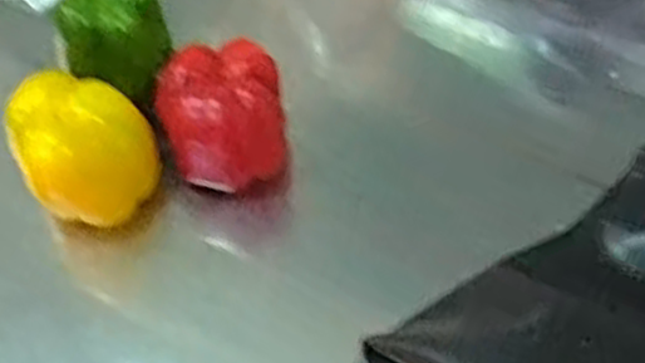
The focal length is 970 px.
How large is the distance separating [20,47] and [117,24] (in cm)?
16.1

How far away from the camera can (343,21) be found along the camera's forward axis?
2.904 feet

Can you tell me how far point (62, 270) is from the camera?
0.620 m

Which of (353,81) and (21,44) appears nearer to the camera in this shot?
(21,44)

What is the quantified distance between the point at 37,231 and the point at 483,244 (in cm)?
49.0

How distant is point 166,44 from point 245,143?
8.7 centimetres

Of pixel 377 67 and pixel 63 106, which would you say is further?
pixel 377 67

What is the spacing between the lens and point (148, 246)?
634 millimetres

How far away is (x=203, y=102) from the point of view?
60.2 centimetres

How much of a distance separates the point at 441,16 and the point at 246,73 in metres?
0.508

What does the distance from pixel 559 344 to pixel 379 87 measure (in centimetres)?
70.8

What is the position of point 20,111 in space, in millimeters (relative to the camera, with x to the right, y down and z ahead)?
(-185, -43, 588)

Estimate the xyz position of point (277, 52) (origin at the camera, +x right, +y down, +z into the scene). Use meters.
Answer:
(-0.045, -0.131, 0.982)

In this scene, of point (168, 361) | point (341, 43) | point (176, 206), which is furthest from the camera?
point (341, 43)

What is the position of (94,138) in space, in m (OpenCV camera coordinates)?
(-0.140, -0.026, 0.589)

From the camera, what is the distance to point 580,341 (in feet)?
0.895

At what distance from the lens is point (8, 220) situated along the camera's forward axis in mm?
635

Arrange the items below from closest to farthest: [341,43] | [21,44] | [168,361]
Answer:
[168,361] < [21,44] < [341,43]

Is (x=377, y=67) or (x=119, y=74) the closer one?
(x=119, y=74)

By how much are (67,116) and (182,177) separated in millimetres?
92

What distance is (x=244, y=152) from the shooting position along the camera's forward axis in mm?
614

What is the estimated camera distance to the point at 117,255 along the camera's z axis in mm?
627

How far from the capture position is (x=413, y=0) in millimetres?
1040
